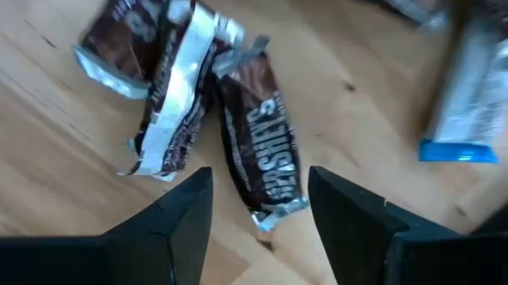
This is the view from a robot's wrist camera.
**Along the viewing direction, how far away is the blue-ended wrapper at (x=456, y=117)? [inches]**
It's roughly 4.9 in from the lens.

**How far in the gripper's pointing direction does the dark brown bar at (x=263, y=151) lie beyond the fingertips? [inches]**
The dark brown bar at (x=263, y=151): 0.4 in.

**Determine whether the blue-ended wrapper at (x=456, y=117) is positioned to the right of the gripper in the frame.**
yes

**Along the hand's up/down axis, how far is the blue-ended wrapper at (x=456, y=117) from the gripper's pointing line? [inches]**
Jog 0.7 in up.

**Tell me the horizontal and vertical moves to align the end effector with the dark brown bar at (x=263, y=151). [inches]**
Shift 0.0 in to the left and 0.3 in up.

